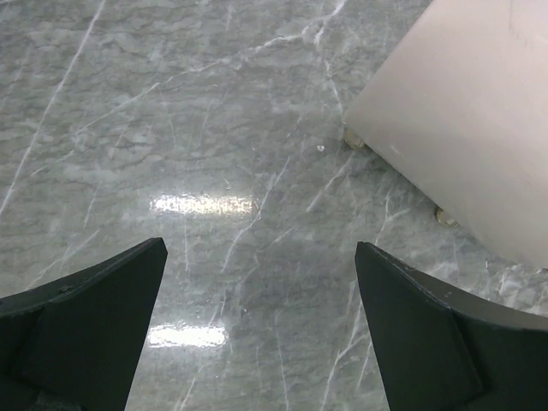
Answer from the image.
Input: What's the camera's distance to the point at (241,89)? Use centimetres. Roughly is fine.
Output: approximately 34 cm
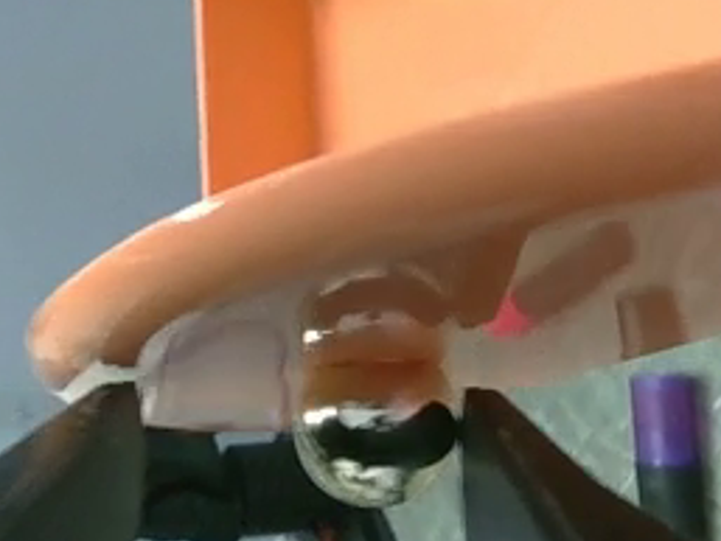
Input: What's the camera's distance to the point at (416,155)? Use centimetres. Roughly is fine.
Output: approximately 9 cm
